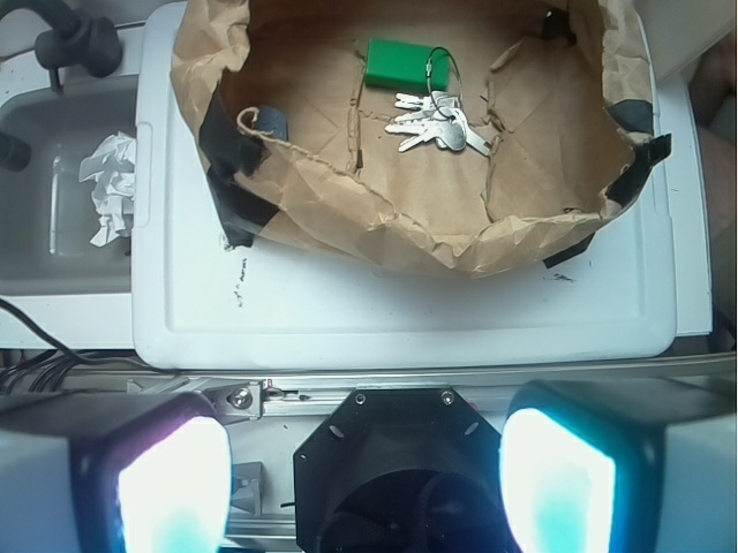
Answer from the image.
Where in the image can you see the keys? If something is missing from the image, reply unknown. column 436, row 125
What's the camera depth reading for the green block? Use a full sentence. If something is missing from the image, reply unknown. The estimated depth of the green block from the camera is 272 millimeters.
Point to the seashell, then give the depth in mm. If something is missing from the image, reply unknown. unknown
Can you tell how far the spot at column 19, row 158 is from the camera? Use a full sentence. In camera coordinates, the spot at column 19, row 158 has a depth of 318 millimeters.
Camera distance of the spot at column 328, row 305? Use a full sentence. The distance between the camera and the spot at column 328, row 305 comes out to 282 millimeters.
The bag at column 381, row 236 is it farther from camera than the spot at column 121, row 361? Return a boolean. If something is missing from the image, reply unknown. false
